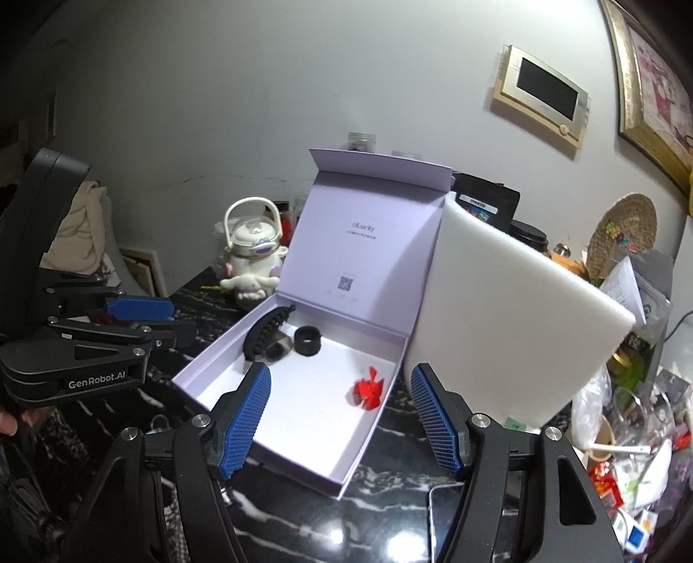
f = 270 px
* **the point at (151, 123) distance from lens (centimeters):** 58.1
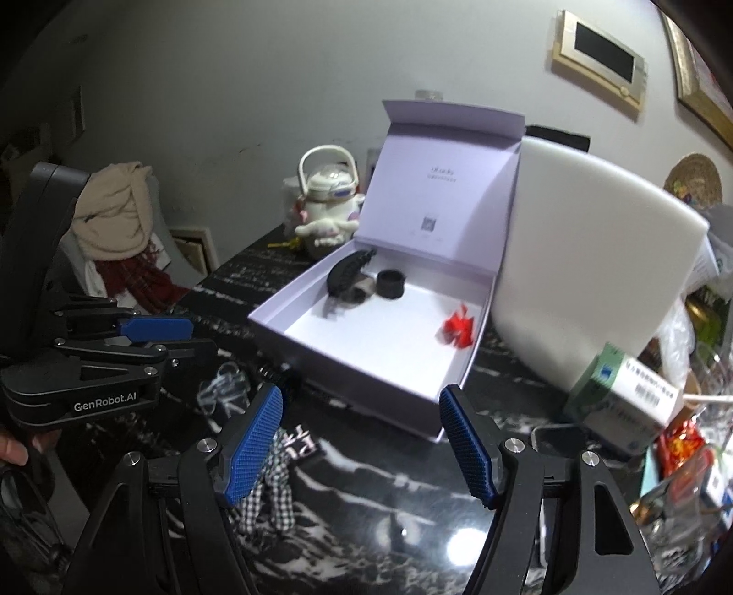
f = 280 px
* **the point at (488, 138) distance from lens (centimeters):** 34.1
